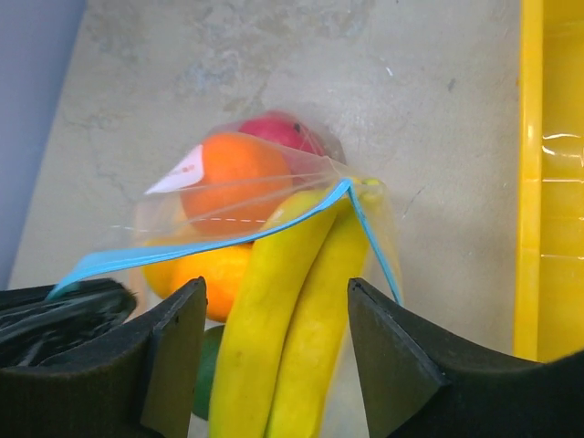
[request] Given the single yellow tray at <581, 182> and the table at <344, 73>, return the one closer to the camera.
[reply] single yellow tray
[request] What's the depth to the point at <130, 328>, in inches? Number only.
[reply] 3.8
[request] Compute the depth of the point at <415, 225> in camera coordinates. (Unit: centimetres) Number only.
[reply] 32.0
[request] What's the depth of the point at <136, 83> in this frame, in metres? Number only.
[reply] 0.461
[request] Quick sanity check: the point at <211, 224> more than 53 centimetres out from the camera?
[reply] no
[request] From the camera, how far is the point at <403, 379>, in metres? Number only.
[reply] 0.084
